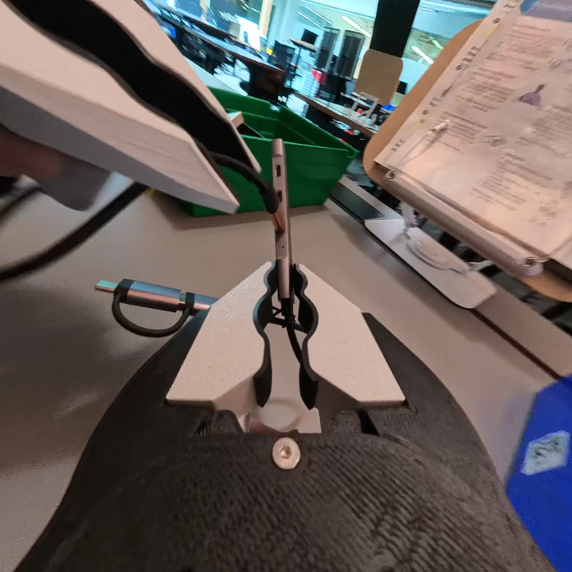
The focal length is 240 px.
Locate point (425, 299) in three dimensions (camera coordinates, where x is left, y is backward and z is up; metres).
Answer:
(-0.197, -0.340, -0.019)

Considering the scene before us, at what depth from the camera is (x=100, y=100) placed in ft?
0.21

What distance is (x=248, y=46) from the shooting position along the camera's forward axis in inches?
182.83

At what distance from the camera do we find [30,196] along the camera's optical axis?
236 mm

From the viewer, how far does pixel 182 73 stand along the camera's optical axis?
86 mm

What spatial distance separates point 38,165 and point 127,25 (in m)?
0.06

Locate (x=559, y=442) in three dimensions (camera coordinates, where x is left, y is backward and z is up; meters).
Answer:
(-0.204, -0.179, -0.117)

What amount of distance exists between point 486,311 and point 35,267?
0.54 m

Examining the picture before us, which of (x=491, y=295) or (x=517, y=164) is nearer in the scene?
(x=517, y=164)

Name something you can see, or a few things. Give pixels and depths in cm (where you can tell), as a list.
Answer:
- green bin (303, 173): 35.3 cm
- slim grey hub (282, 192)
- copper plug (278, 220): 13.4 cm
- grey table (155, 247): 24.1 cm
- stand (394, 128): 35.6 cm
- black cable (260, 182)

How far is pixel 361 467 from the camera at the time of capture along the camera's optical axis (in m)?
0.05

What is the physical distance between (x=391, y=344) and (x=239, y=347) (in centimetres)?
5.0

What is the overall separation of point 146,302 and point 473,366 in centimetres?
33.2

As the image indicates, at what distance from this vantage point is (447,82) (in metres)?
0.33

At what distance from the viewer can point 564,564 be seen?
10.9 cm

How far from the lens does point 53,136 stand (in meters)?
0.06

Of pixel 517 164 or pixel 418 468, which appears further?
pixel 517 164

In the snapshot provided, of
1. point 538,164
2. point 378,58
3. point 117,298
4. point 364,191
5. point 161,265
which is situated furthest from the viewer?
point 378,58
